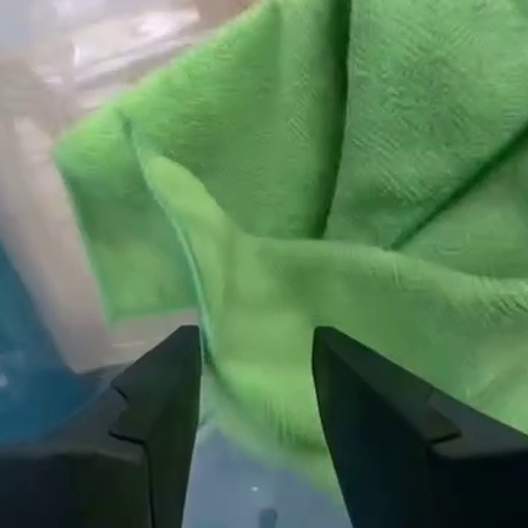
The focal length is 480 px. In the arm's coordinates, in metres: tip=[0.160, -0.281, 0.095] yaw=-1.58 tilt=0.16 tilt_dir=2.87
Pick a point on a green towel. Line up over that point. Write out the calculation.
Green towel: pixel (436, 191)
Where the gripper would land: (258, 268)
Gap right in the image ≈ 0.054 m
Gap up in the image ≈ 0.019 m
Image right, in the arm's axes = (cos(yaw), sin(yaw)) = (cos(-1.58), sin(-1.58)) = (-0.009, -1.000)
Image up, in the arm's axes = (-sin(yaw), cos(yaw)) = (1.000, -0.009)
Move = gap right × image right + gap up × image up = 0.054 × (-0.009, -1.000) + 0.019 × (1.000, -0.009) = (0.019, -0.054) m
New position = tip + move = (0.160, -0.281) + (0.019, -0.054) = (0.179, -0.335) m
Distance to move = √(0.019² + (-0.054)²) = 0.057 m
Lined up before moving (within 0.02 m)? 0.057 ≥ 0.02, so no
